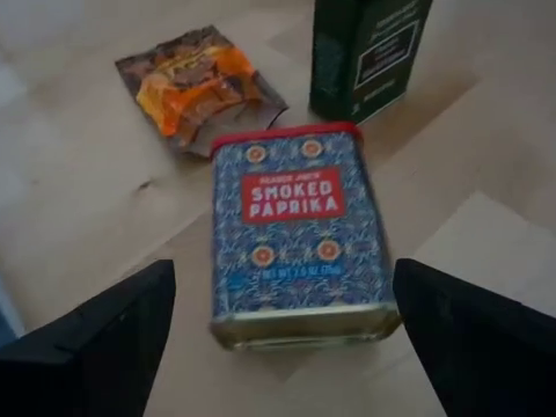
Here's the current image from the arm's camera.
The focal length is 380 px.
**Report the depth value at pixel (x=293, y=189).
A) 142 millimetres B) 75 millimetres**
A)

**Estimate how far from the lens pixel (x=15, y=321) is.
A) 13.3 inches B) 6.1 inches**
B)

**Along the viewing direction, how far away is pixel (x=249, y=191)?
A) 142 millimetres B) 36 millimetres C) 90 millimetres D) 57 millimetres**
A)

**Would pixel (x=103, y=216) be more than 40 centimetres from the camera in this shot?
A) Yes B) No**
B)

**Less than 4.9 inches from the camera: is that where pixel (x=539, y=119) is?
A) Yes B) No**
B)

